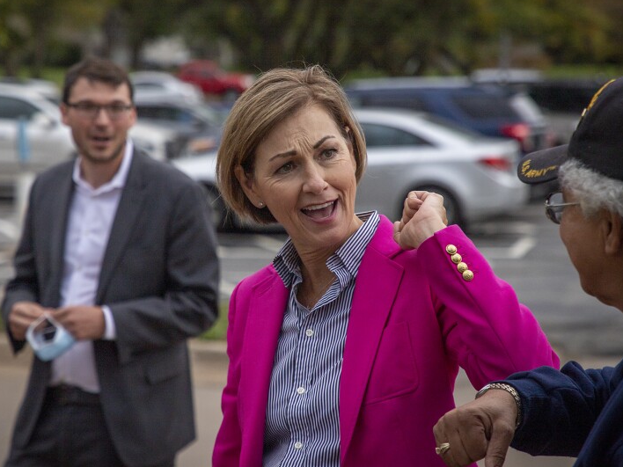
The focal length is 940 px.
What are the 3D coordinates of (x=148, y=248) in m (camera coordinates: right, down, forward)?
(-0.63, 0.06, 3.63)

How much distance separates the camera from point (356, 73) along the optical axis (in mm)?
39852

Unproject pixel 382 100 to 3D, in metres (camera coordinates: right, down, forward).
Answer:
(1.32, -2.48, 17.55)

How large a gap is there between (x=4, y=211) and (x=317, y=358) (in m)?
15.3

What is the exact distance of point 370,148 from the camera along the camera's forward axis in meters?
13.8

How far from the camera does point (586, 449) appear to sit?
1.65 m

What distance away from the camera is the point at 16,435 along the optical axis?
11.5 feet

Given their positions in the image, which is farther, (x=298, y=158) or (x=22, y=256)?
(x=22, y=256)

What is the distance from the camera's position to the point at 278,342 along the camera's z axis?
2.39 metres

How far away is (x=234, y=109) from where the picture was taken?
2399 mm

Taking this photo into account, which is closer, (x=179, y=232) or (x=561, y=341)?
(x=179, y=232)

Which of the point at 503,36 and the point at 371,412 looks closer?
the point at 371,412

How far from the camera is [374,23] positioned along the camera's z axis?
1814 cm

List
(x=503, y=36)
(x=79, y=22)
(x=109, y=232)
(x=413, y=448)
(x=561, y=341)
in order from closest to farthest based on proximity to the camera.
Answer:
(x=413, y=448) → (x=109, y=232) → (x=561, y=341) → (x=503, y=36) → (x=79, y=22)

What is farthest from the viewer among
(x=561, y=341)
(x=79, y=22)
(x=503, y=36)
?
(x=79, y=22)

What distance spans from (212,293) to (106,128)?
2.63 ft

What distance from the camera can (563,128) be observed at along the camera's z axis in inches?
801

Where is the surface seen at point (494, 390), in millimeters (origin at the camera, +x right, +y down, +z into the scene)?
(365, 314, 1885)

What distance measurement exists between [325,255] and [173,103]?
64.7 ft

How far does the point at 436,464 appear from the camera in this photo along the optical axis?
211 centimetres

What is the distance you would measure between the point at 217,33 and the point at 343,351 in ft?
54.4

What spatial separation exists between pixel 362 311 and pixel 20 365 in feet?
18.6

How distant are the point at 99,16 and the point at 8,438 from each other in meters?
33.8
